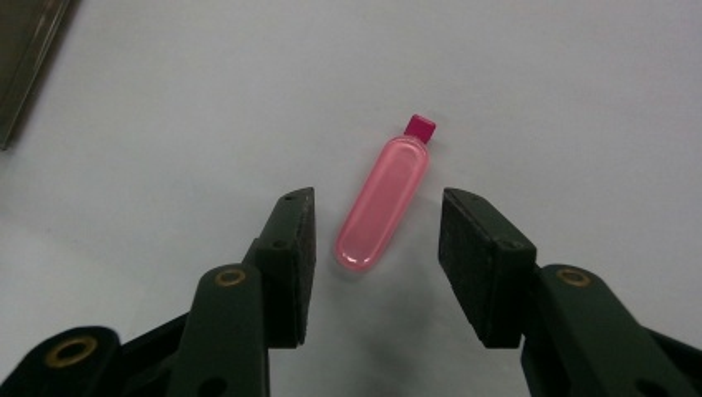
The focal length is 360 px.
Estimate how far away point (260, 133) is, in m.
0.126
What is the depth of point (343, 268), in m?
0.119
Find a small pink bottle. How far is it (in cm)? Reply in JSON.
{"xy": [383, 202], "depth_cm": 11.5}
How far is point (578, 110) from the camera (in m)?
0.117
